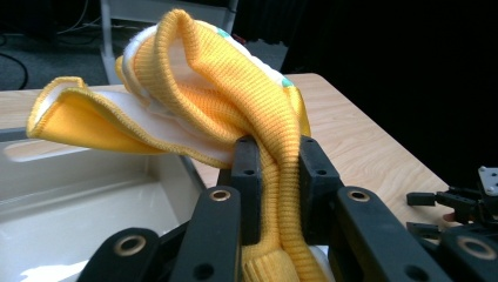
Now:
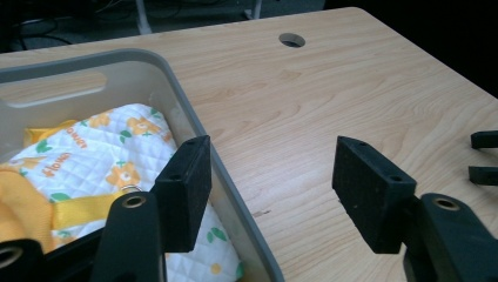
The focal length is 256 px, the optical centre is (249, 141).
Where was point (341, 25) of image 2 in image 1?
[305, 89]
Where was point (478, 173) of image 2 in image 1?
[413, 227]
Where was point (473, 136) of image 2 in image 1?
[408, 195]
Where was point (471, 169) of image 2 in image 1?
[408, 224]
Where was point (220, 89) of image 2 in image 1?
hidden
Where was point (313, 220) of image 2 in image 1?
hidden
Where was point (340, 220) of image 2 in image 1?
hidden
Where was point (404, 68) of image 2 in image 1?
[356, 132]
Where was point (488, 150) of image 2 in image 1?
[418, 208]
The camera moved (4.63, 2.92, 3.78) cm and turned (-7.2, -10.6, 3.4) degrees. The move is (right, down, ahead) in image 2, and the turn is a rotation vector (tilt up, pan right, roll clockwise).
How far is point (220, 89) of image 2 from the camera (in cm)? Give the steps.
Same point in image 1: hidden, so can't triangulate
Estimated depth ≈ 35.7 cm
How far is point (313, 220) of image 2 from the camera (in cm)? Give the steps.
Same point in image 1: hidden, so can't triangulate
Estimated depth ≈ 25.4 cm
